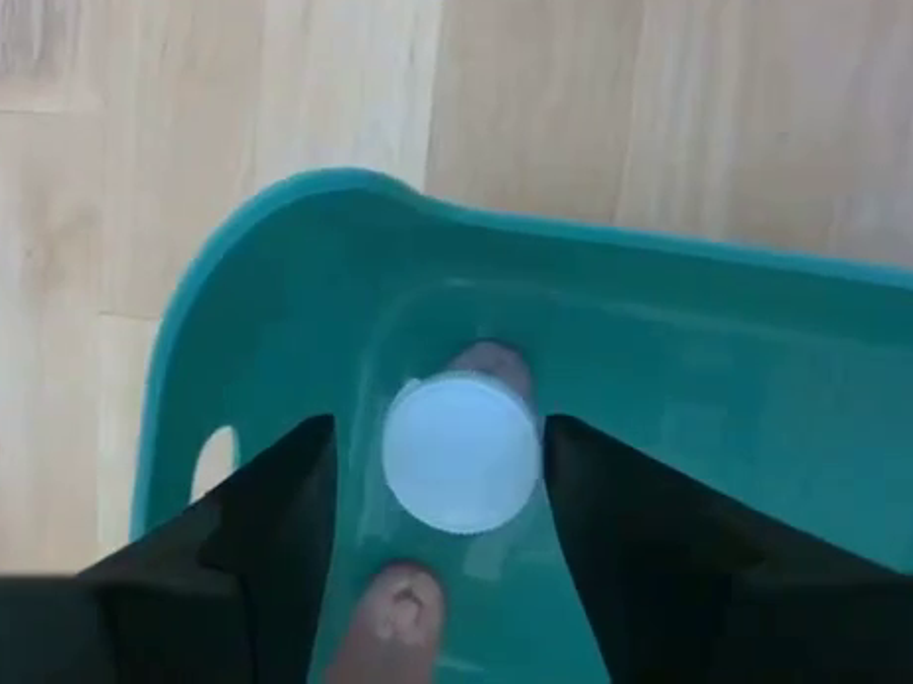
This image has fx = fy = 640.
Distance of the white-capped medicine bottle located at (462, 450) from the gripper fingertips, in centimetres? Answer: Close to 0.7 cm.
